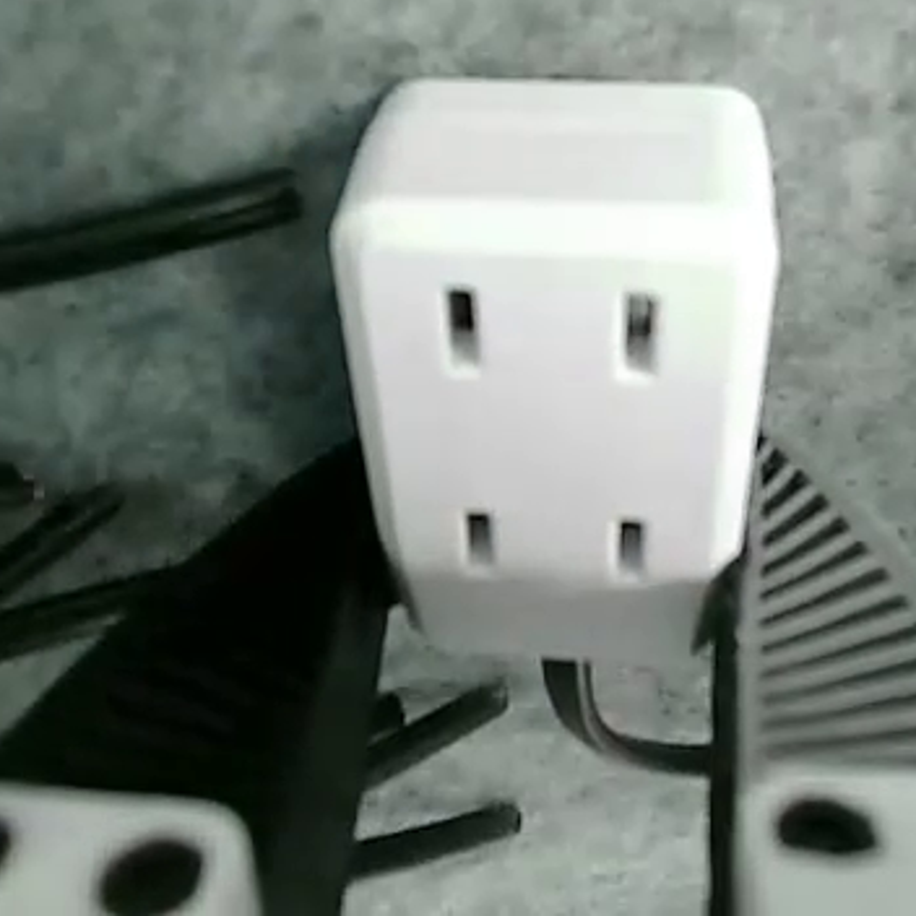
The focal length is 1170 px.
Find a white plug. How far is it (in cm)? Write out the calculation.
Location: (555, 251)
Endpoints: (350, 368), (764, 375)
Size in pixels = sqrt((764 - 350)^2 + (375 - 368)^2) = 414 px
Physical size: about 3.2 cm
Depth = focal length * physical size / size in pixels = 1170 * 3.2 / 414 = 9.0 cm
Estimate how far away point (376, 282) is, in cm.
8.6
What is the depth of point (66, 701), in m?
0.09
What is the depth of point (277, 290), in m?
0.10
